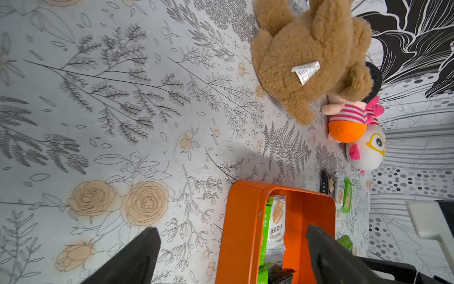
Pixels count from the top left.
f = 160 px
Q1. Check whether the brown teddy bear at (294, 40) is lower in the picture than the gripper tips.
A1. No.

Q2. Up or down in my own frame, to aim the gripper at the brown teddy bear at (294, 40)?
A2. The gripper should go up.

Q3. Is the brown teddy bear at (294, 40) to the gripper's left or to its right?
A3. Confirmed: right.

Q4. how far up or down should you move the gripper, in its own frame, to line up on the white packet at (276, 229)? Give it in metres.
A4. Shift 0.124 metres down.

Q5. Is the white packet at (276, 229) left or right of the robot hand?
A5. Right, judging by the image.

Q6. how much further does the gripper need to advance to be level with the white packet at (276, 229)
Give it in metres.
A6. Roughly 0.094 metres ahead of the tips.

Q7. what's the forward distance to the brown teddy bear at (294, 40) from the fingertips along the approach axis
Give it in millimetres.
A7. 168 millimetres or so.

